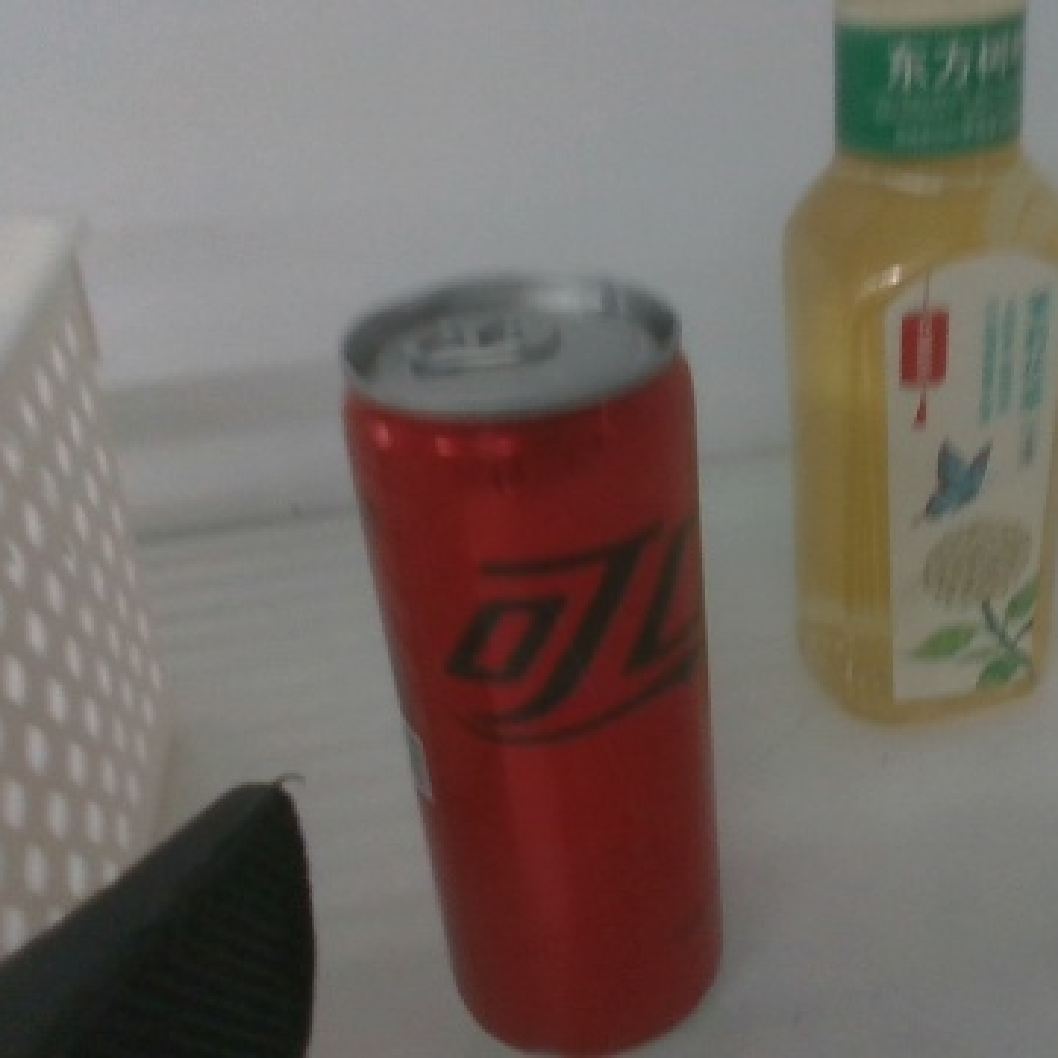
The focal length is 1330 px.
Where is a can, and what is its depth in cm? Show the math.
Position in the image: (539, 753)
Opposite edges: (394, 675), (705, 658)
Size in pixels = √((705 − 394)² + (675 − 658)²) = 311 px
True size ≈ 5.4 cm
Depth = focal length × true size / size in pixels = 1330 × 5.4 / 311 = 23.1 cm
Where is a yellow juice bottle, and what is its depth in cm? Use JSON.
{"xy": [941, 398], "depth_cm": 30.4}
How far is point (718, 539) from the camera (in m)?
0.45
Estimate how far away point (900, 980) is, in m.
0.28
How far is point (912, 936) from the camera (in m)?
0.29
